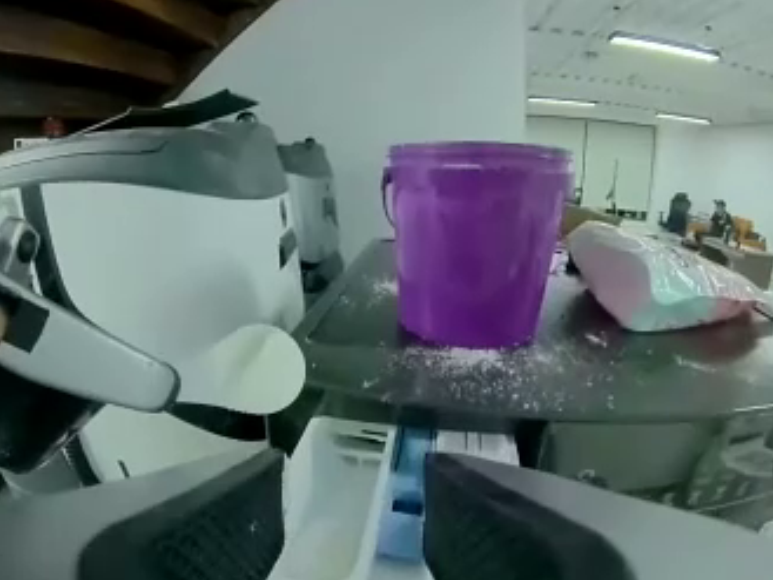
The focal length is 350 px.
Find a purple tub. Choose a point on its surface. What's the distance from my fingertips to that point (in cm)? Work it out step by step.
Where the fingertips would meet: pixel (330, 448), depth ~ 10.7 cm
Purple tub: pixel (482, 245), depth ~ 25.8 cm
Forward = object depth - fingertip depth = 25.8 - 10.7 = 15.1 cm
Right of the fingertips ~ 10.5 cm
Down from the fingertips ~ -8.0 cm
Total distance = sqrt(forward**2 + right**2 + down**2) = sqrt(15.1**2 + 10.5**2 + (-8.0)**2) = 20.1 cm
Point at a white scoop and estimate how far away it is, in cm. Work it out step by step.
Location: (231, 372)
Edges: (239, 329), (239, 412)
Span in pixels = 412 - 329 = 83 px
Physical span ~ 4.2 cm
Distance from the camera = focal length * physical span / span in pixels = 350 * 4.2 / 83 = 17.7 cm
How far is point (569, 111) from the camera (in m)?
4.336
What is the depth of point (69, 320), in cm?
12.2
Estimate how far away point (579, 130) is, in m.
4.445
